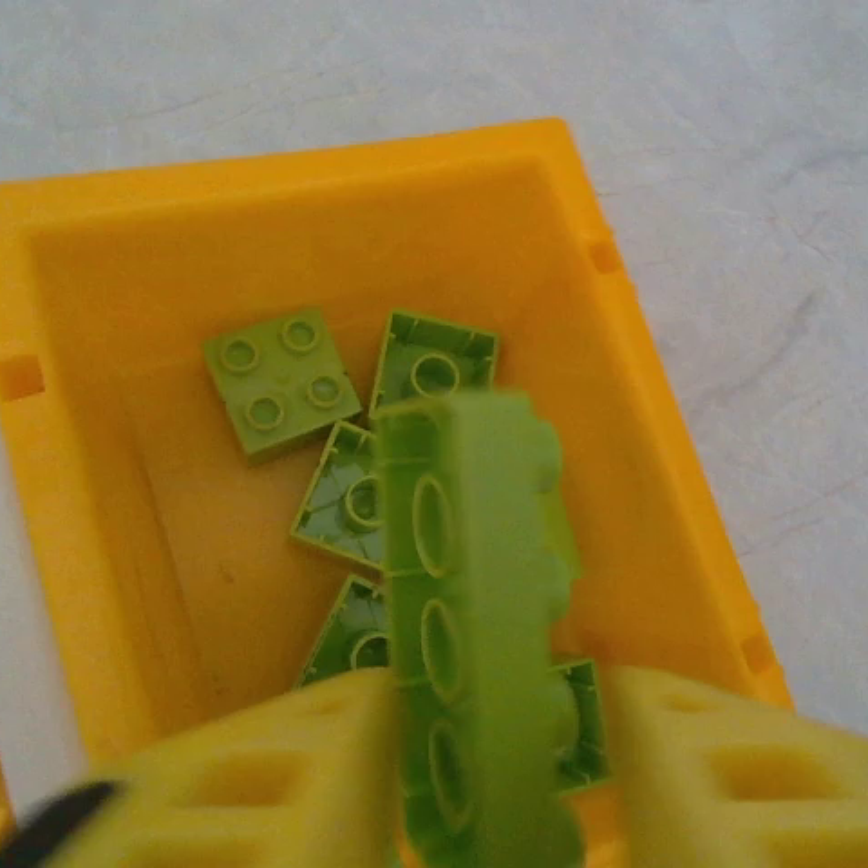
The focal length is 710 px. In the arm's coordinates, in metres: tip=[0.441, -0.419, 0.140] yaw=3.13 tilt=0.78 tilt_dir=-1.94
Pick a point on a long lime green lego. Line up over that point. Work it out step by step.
Long lime green lego: pixel (472, 597)
Where the gripper would land: (503, 704)
Offset right in the image ≈ -0.011 m
Offset up in the image ≈ 0.013 m
Image right, in the arm's axes = (cos(yaw), sin(yaw)) = (cos(3.13), sin(3.13)) = (-1.000, 0.012)
Image up, in the arm's axes = (-sin(yaw), cos(yaw)) = (-0.012, -1.000)
Move = offset right · image right + offset up · image up = -0.011 · (-1.000, 0.012) + 0.013 · (-0.012, -1.000) = (0.011, -0.013) m
Goal = tip + move = (0.441, -0.419) + (0.011, -0.013) = (0.452, -0.432) m
Length of the move = √(0.011² + (-0.013)²) = 0.017 m
Lined up before moving (within 0.02 m)? 0.017 < 0.02, so yes
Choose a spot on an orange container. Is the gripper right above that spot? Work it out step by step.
Orange container: pixel (292, 172)
Where the gripper would land: (503, 704)
Offset right in the image ≈ -0.032 m
Offset up in the image ≈ 0.094 m
Image right, in the arm's axes = (cos(yaw), sin(yaw)) = (cos(3.13), sin(3.13)) = (-1.000, 0.012)
Image up, in the arm's axes = (-sin(yaw), cos(yaw)) = (-0.012, -1.000)
Move = offset right · image right + offset up · image up = -0.032 · (-1.000, 0.012) + 0.094 · (-0.012, -1.000) = (0.031, -0.094) m
Goal = tip + move = (0.441, -0.419) + (0.031, -0.094) = (0.472, -0.513) m
Length of the move = √(0.031² + (-0.094)²) = 0.099 m
Lined up (within 0.02 m)? 0.099 ≥ 0.02, so no
